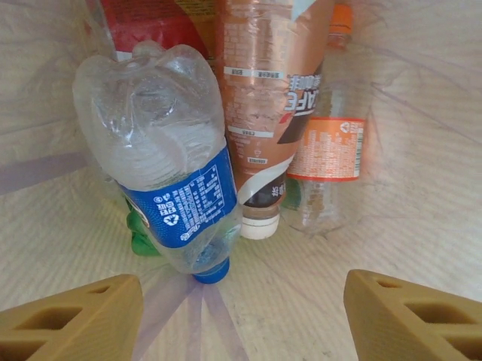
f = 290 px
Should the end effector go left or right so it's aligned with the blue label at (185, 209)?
Left.
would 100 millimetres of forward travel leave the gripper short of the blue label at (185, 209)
No.
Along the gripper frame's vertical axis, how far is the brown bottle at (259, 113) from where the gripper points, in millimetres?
36 millimetres up.
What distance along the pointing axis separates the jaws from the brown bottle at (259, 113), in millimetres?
Roughly 80 millimetres.
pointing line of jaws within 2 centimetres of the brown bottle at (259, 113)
No.
